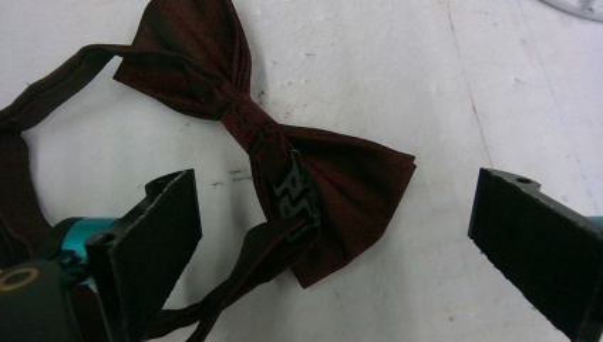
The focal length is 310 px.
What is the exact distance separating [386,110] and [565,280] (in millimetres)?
83

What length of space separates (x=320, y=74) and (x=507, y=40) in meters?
0.087

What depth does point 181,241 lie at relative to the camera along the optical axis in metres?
0.084

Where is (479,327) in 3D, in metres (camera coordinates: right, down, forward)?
(0.065, 0.057, 0.111)

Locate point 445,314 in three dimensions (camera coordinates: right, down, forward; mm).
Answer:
(52, 52, 112)

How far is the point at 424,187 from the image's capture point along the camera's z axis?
122 millimetres

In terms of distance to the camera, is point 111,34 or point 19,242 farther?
point 111,34

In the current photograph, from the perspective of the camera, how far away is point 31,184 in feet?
0.385

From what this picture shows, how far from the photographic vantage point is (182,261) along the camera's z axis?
0.085 meters

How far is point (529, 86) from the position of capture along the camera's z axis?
13.3 cm

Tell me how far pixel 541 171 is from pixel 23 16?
0.228m

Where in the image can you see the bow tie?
[242, 121]

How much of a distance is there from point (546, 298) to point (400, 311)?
0.173 ft

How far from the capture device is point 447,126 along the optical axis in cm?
12.8

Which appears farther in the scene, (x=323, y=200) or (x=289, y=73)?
(x=289, y=73)

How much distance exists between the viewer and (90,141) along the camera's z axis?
122 mm

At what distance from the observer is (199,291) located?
11.1 centimetres
